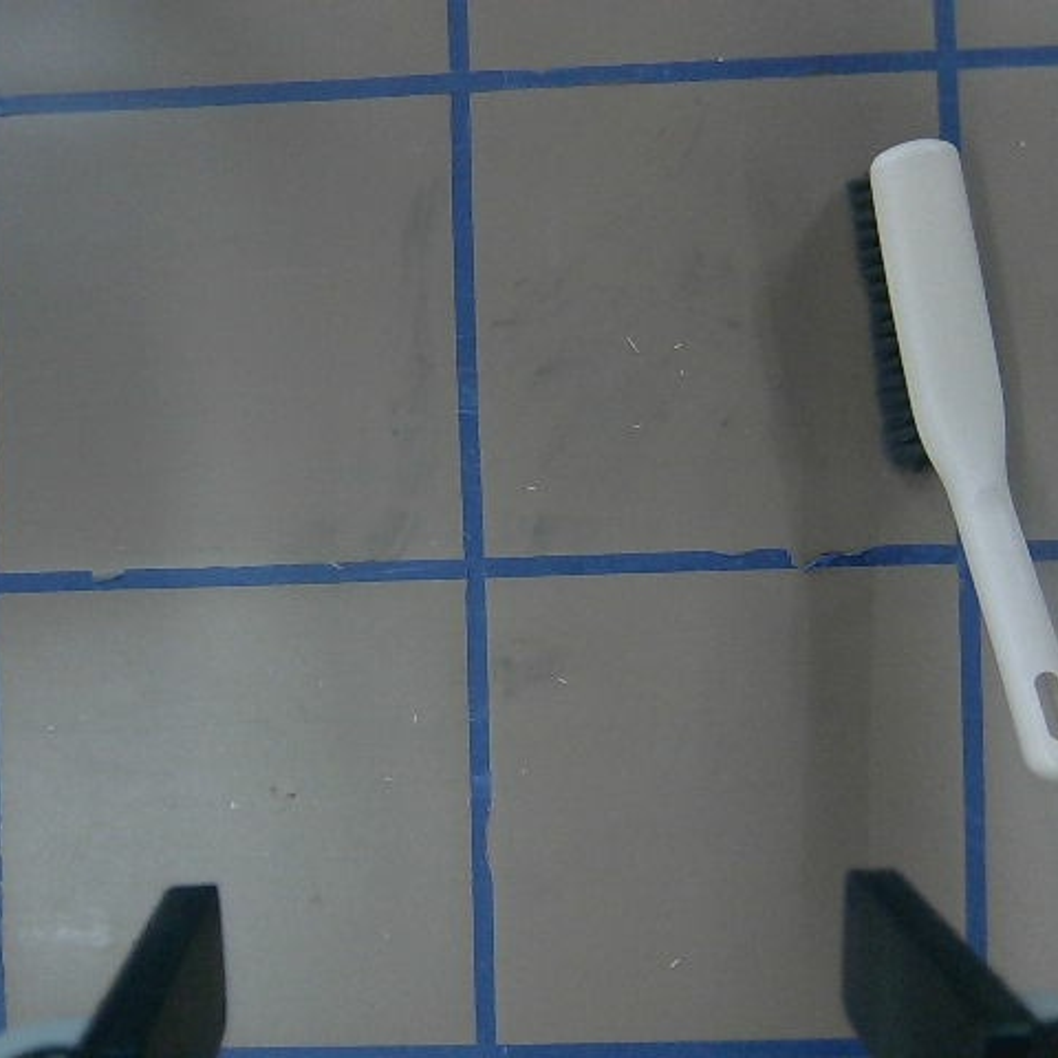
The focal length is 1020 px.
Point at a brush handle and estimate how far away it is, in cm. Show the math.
Location: (1041, 693)
Opposite edges: (992, 641), (1049, 625)
Apparent span = sqrt((1049 - 992)^2 + (641 - 625)^2) = 59 px
Physical span ≈ 2.3 cm
Depth = focal length * physical span / apparent span = 1020 * 2.3 / 59 = 39.8 cm
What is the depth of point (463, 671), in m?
0.499
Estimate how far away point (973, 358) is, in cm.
43.8
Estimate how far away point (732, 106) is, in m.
0.492
